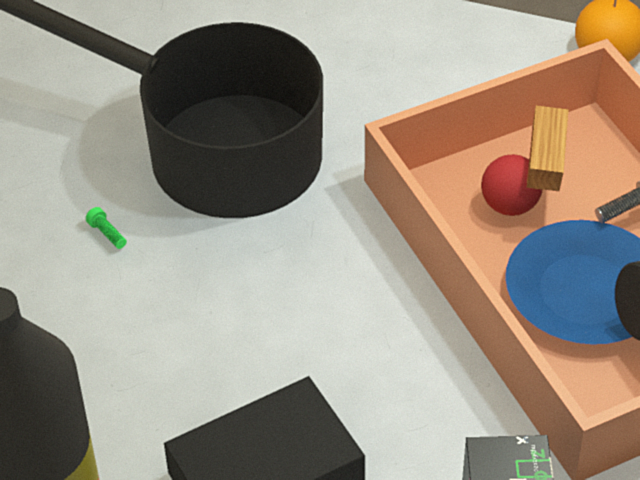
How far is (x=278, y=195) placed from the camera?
1564mm

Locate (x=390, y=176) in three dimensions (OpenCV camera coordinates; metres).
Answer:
(0.064, -0.057, 1.529)

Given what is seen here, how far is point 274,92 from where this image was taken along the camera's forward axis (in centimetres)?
166.2

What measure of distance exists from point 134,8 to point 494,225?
474 millimetres

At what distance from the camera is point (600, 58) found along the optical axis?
1.62 metres

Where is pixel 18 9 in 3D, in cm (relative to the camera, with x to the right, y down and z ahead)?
(-28.5, -21.8, 159.8)

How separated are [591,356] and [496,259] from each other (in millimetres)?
134

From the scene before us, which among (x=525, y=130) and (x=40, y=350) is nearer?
(x=40, y=350)

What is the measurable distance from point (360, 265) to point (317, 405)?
0.20 m

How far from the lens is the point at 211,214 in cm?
157.1

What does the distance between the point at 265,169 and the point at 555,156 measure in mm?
261

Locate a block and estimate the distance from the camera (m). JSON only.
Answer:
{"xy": [547, 148], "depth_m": 1.512}

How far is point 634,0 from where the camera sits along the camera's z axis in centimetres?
316.0

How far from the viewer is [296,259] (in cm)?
153.8

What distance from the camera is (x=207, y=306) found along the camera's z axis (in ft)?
4.93

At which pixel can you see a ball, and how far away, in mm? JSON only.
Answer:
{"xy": [509, 186], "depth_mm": 1525}

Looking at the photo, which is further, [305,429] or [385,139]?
[385,139]

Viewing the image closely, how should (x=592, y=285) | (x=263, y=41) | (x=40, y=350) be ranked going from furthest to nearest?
(x=263, y=41) > (x=592, y=285) > (x=40, y=350)

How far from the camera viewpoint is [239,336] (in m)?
1.48
